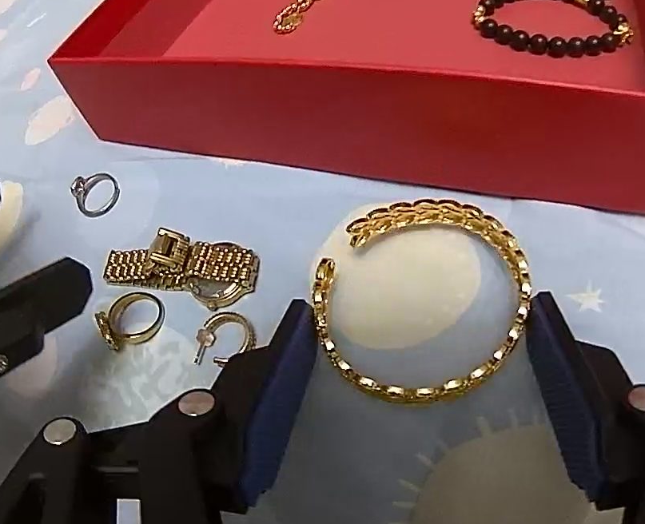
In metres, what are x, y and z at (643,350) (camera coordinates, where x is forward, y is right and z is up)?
(0.113, 0.086, -0.028)

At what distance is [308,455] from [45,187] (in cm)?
17.3

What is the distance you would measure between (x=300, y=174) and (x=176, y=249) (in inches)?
2.01

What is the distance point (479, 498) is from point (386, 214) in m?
0.089

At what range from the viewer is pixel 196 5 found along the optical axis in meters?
0.246

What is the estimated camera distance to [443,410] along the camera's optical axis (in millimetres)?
123

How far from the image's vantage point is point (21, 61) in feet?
0.950

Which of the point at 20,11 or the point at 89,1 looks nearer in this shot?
the point at 89,1

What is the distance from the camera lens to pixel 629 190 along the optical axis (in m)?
0.123

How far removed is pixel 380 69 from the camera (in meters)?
0.119

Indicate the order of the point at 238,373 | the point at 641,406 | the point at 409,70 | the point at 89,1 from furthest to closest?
the point at 89,1, the point at 409,70, the point at 238,373, the point at 641,406

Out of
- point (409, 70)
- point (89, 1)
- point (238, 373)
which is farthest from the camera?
point (89, 1)

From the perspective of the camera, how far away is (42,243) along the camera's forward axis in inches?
7.48

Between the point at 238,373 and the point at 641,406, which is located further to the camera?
the point at 238,373

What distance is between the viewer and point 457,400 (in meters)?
0.123

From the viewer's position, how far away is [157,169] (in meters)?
0.192

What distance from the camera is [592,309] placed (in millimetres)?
124

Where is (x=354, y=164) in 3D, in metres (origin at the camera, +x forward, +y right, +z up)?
(0.159, 0.010, 0.032)

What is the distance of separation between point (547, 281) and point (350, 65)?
0.271 ft

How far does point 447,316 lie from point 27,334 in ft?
0.371

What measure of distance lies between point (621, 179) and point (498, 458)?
0.085 m

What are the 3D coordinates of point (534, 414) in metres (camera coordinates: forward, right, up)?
(0.116, 0.053, -0.042)
